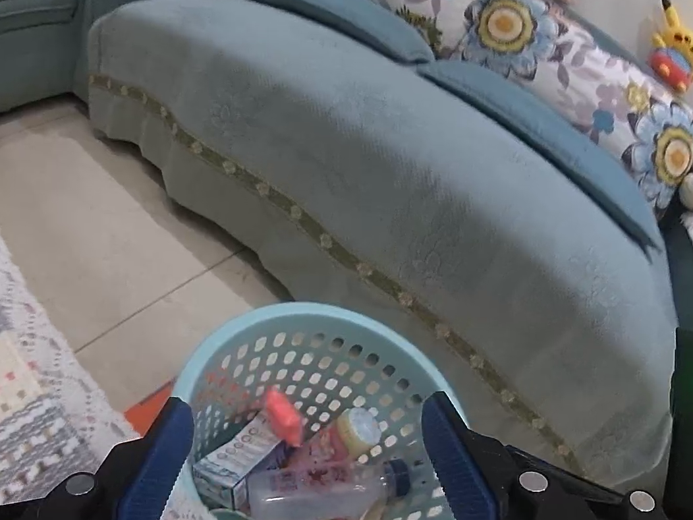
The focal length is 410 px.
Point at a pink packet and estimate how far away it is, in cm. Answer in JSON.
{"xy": [283, 414], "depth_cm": 42.5}
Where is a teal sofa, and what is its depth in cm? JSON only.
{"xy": [375, 141], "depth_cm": 56.0}
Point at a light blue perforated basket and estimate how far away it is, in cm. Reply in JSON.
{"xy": [237, 339], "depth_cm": 33.7}
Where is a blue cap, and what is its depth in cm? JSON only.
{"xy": [402, 478], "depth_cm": 37.6}
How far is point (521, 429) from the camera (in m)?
0.633
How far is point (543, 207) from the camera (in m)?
0.562
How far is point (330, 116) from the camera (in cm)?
57.8
